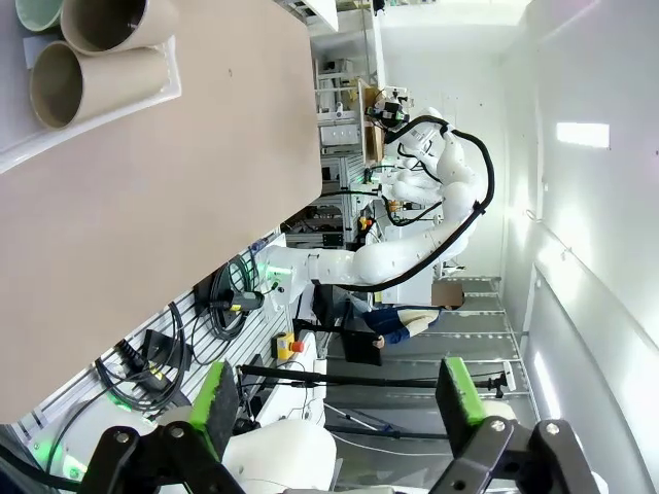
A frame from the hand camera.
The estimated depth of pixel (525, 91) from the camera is 3274 mm.
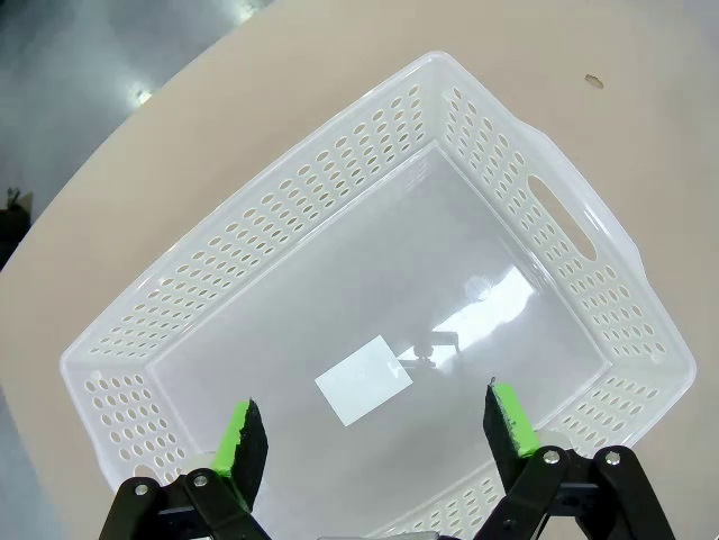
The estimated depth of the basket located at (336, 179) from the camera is 228 mm.
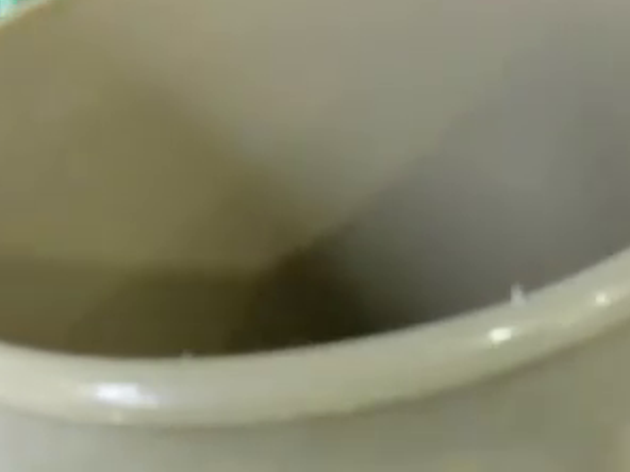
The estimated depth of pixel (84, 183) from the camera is 107 mm.
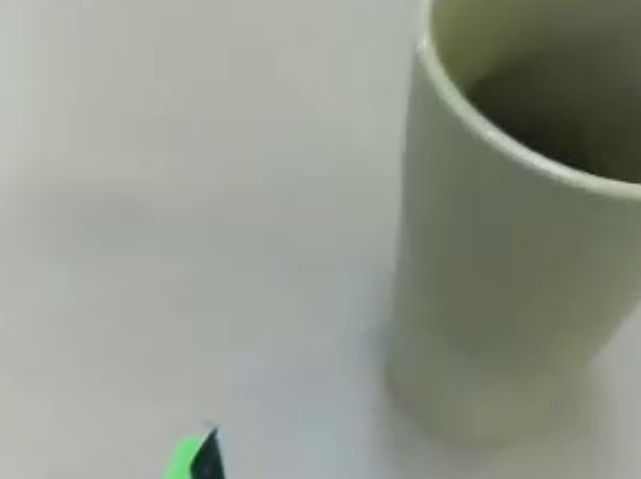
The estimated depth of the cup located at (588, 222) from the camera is 156 mm.
